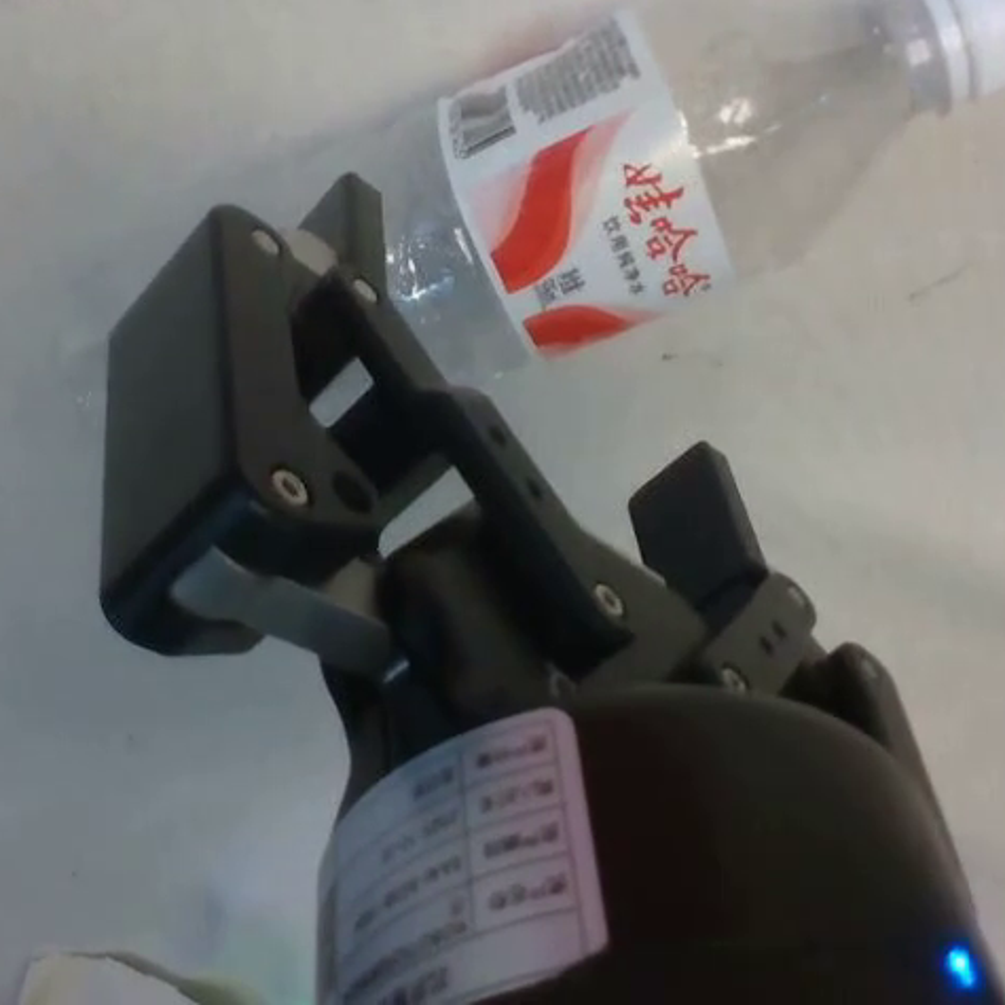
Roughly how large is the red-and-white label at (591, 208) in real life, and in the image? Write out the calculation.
True span: about 6.3 cm
Opposite edges: (526, 65), (643, 321)
Span in the image = sqrt((643 - 526)^2 + (321 - 65)^2) = 281 px
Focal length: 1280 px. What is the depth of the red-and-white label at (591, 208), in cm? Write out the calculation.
Distance from the camera = focal length * true span / span in the image = 1280 * 6.3 / 281 = 28.7 cm
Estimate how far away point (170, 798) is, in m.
0.52
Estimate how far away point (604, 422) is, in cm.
39.1
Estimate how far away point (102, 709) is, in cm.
48.3
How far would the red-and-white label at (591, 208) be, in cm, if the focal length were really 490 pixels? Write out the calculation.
Distance from the camera = focal length * true span / span in the image = 490 * 6.3 / 281 = 11.0 cm
